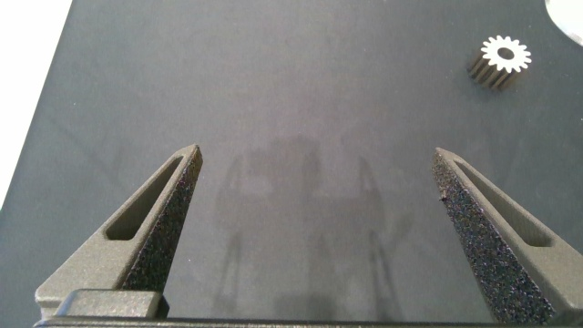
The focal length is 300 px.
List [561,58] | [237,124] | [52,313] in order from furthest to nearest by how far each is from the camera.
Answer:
[561,58], [237,124], [52,313]

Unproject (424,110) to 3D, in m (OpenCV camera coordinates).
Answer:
(0.122, -0.049, 0.271)

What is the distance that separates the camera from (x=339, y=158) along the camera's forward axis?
0.835 ft

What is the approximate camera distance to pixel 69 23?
0.317m

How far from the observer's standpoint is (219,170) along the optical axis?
9.89 inches

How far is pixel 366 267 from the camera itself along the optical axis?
22.0 centimetres

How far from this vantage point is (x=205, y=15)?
320 millimetres

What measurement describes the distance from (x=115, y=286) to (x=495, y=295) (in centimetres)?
10.0

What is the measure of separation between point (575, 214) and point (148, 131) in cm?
36.2

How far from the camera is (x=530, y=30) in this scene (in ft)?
1.004

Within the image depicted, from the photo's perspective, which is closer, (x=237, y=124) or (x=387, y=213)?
(x=387, y=213)

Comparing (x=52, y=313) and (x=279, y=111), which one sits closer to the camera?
(x=52, y=313)

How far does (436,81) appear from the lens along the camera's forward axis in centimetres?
28.3

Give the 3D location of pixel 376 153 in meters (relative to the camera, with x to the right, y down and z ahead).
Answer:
(0.074, -0.009, 0.255)

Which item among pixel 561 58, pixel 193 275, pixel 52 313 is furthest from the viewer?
pixel 561 58

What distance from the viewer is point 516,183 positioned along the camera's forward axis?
0.798 ft

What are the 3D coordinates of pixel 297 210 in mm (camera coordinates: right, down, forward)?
(5, 38, 237)

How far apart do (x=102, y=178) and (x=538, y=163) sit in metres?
0.371

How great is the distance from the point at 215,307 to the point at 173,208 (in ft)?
0.482

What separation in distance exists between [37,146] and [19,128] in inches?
1.15

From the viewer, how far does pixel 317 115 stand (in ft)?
0.889

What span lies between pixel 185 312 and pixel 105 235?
0.161 meters
